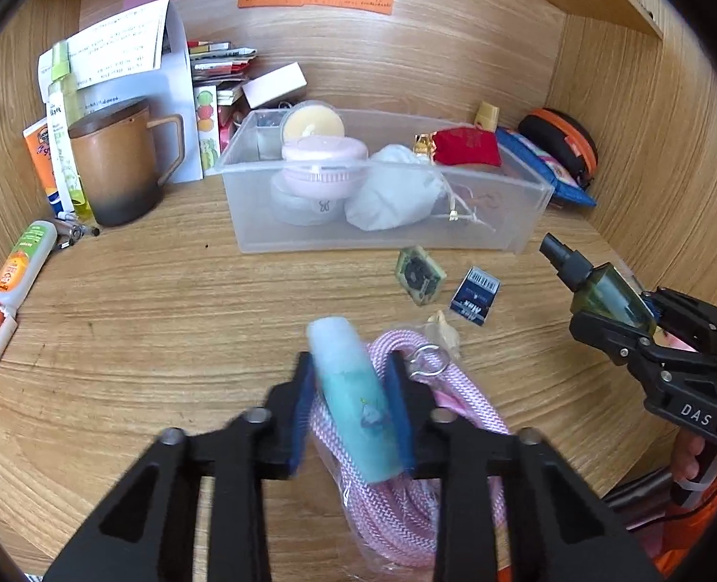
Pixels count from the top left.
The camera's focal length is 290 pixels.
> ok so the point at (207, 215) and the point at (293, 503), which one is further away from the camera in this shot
Farther: the point at (207, 215)
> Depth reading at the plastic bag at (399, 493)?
It's roughly 3.7 inches from the lens.
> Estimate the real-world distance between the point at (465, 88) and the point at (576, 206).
About 10.4 inches, straight-line.
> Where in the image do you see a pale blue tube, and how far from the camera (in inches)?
(352, 398), 4.1 inches
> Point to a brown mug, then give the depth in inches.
(114, 165), 6.7 inches
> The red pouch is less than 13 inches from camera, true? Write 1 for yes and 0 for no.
1
